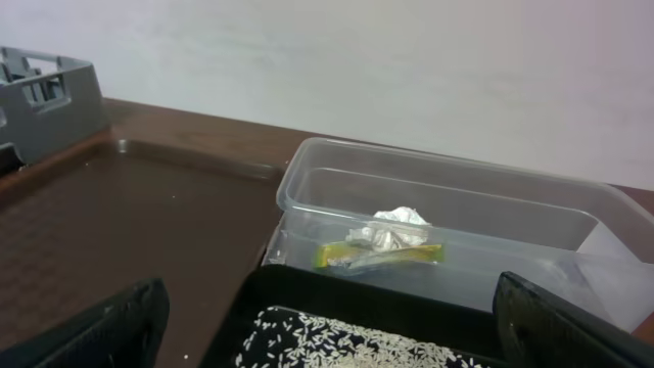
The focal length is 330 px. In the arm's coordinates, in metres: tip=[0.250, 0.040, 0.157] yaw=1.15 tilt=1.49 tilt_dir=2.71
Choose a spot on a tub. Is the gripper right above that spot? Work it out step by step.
Tub: pixel (461, 184)
Spot straight below the gripper: below the picture
Gap right in the picture: about 0.150 m
Gap up in the picture: about 0.234 m
Picture right, in the arm's axes = (cos(yaw), sin(yaw)) = (cos(1.15), sin(1.15)) = (0.408, 0.913)
Picture up, in the arm's axes = (-sin(yaw), cos(yaw)) = (-0.913, 0.408)
Move = gap right * picture right + gap up * picture up = 0.150 * (0.408, 0.913) + 0.234 * (-0.913, 0.408) = (-0.152, 0.232) m
Goal = tip + move = (0.250, 0.040) + (-0.152, 0.232) = (0.098, 0.272) m
Length of the move = sqrt((-0.152)^2 + 0.232^2) = 0.277 m
Lined up (within 0.02 m)? 0.277 >= 0.02, so no
